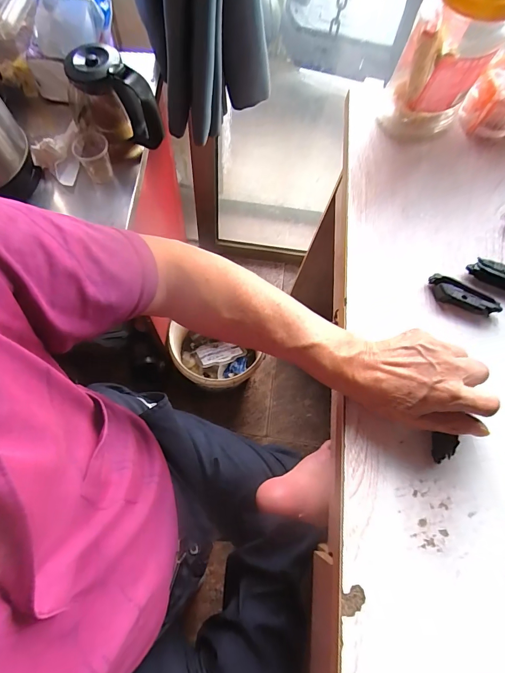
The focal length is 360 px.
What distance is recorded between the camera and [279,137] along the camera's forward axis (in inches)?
48.25

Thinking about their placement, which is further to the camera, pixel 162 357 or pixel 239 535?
pixel 162 357

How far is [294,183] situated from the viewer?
4.386 feet

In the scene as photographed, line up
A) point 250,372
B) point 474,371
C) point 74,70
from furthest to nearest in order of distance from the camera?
point 250,372 → point 74,70 → point 474,371

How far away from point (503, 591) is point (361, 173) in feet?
1.574

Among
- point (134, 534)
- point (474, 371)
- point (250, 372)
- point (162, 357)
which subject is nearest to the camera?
point (134, 534)

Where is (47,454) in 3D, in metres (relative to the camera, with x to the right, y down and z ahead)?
(-0.131, 0.075, 0.216)

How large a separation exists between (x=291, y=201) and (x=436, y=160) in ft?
3.060

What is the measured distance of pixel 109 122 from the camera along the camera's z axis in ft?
1.746

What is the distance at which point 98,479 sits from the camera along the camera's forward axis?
10.88 inches

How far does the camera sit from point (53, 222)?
0.254m

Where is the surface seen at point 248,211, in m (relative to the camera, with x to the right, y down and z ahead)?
(-0.023, -0.447, 1.267)

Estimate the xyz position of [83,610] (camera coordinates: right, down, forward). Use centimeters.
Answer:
(-11.9, 19.2, 24.2)

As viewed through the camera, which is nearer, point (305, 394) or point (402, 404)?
point (402, 404)

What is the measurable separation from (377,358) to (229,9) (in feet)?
1.404

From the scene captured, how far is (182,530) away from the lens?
1.500 ft

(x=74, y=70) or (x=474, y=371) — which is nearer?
(x=474, y=371)

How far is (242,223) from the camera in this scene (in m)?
1.268

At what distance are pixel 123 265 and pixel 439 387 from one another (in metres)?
0.299

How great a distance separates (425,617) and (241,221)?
45.84 inches

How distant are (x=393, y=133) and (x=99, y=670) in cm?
66.7

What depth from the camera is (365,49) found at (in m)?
1.737

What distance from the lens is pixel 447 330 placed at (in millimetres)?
435
